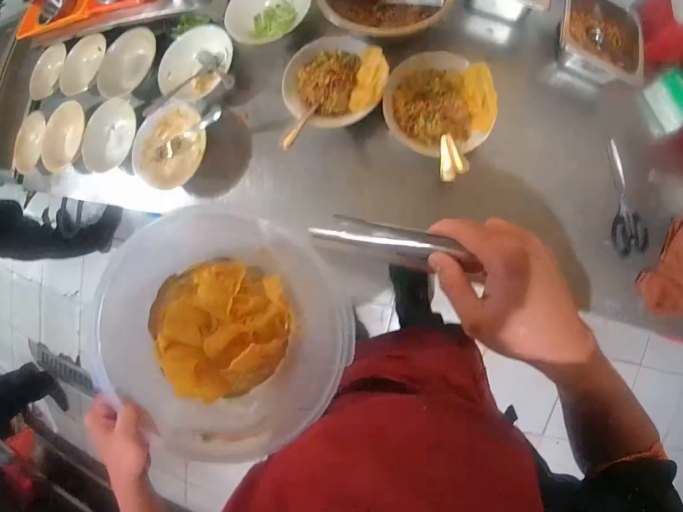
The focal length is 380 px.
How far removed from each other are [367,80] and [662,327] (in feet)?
2.178

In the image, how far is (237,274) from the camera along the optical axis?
1.969 feet

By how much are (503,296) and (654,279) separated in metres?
0.527

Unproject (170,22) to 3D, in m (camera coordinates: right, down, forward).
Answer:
(-0.357, -0.504, 0.632)

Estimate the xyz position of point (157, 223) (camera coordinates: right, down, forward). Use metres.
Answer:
(-0.277, -0.052, 0.521)

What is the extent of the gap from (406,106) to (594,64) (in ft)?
1.184

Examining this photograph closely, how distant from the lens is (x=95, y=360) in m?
0.341

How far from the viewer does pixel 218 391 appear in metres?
0.544

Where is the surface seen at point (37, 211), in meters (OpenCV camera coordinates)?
(-1.862, -0.315, 1.755)

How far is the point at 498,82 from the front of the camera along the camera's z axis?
54.9 centimetres

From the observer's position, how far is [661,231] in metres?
0.503

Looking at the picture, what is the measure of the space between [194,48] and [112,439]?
0.662 m

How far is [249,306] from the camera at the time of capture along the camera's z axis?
0.581m

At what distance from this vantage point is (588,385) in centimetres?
23.9

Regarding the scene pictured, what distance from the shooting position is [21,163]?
71.2cm

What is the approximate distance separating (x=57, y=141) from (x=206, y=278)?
553 millimetres

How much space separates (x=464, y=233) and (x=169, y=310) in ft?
1.535

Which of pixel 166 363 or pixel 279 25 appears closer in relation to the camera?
pixel 166 363

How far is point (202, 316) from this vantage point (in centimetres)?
58.6
